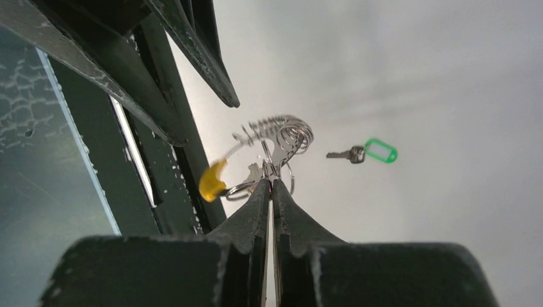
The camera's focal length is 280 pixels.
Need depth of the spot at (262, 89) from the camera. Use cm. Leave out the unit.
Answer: 36.1
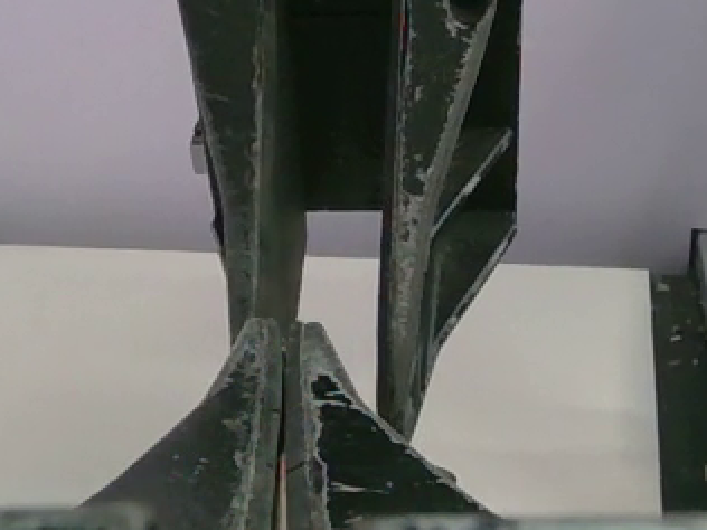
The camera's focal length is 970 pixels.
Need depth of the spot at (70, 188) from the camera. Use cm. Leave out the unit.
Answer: 90.5
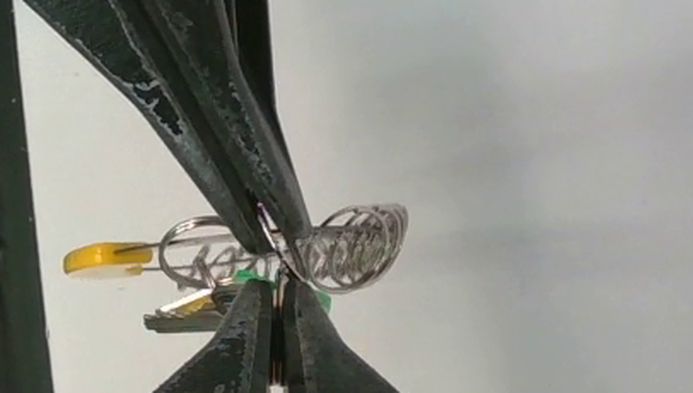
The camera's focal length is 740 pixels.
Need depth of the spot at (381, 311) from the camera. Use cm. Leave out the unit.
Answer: 40.0
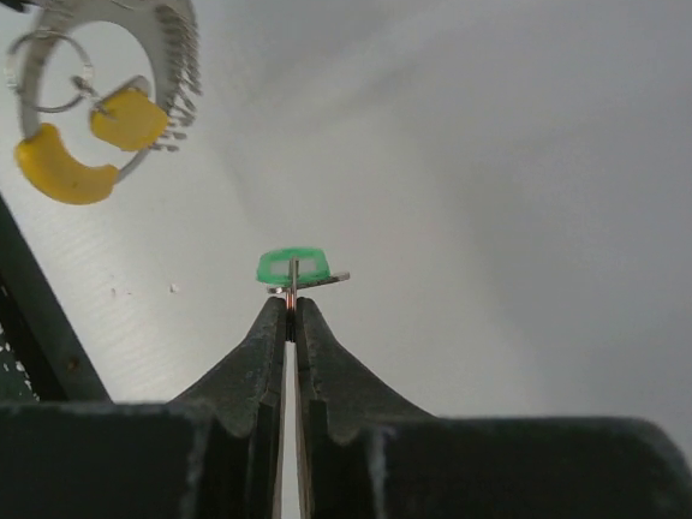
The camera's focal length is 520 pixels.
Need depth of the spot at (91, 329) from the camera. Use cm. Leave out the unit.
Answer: 31.8
